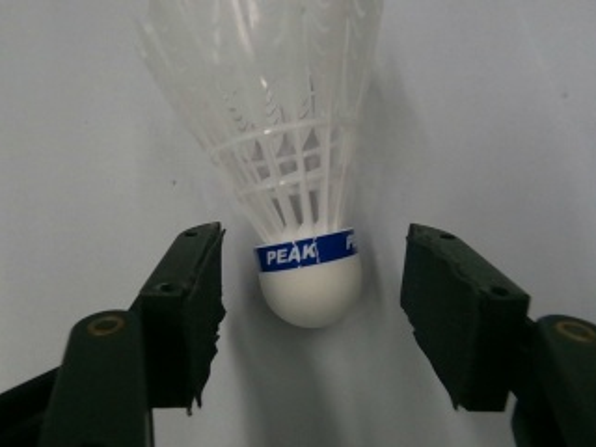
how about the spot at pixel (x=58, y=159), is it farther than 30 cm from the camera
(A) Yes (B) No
(B) No
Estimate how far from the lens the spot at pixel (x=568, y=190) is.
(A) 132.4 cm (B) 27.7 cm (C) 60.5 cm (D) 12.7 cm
(D) 12.7 cm
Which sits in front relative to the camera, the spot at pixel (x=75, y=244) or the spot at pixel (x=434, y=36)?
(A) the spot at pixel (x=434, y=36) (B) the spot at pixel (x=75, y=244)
(B) the spot at pixel (x=75, y=244)
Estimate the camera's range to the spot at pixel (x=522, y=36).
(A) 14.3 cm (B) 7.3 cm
(A) 14.3 cm
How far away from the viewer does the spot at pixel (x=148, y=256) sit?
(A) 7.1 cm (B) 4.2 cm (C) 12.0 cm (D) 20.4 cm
(C) 12.0 cm
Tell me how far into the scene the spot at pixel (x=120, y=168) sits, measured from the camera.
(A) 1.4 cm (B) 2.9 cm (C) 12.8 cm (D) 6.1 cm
(C) 12.8 cm
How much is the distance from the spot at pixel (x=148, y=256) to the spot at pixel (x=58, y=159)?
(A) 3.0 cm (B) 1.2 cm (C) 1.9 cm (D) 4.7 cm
(D) 4.7 cm
